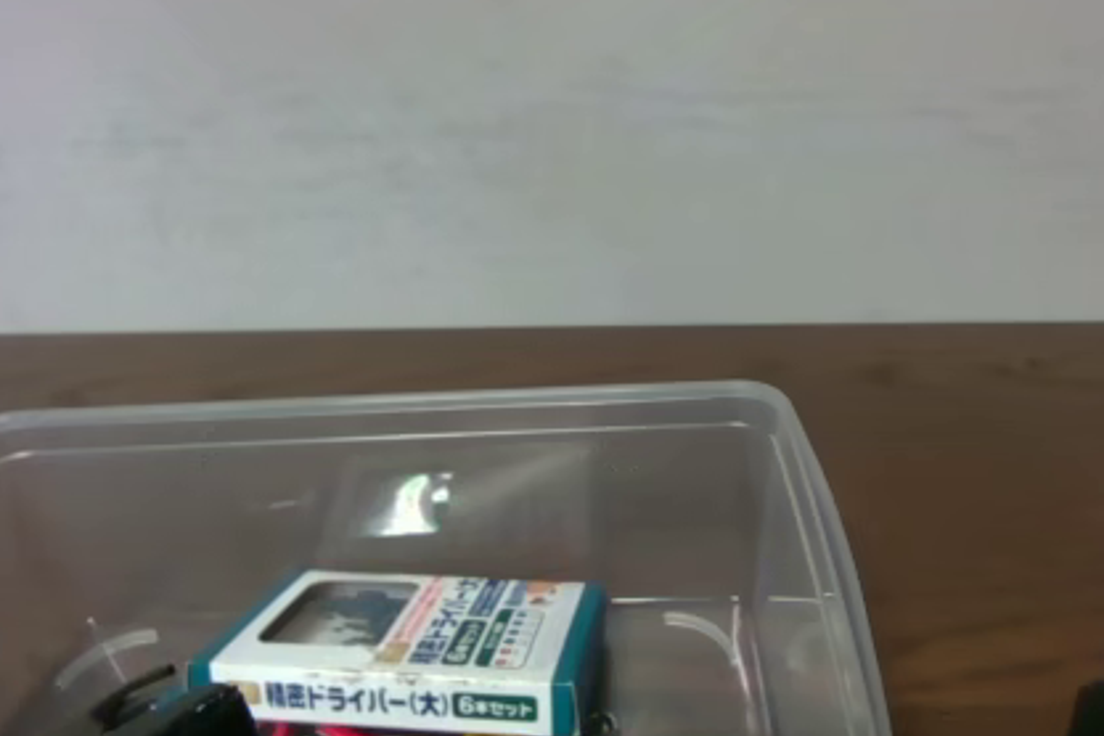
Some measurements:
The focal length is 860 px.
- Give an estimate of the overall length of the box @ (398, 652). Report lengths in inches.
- about 5.3 inches
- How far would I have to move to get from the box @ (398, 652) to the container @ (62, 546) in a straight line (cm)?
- about 16.3 centimetres
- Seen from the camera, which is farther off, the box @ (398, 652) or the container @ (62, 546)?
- the container
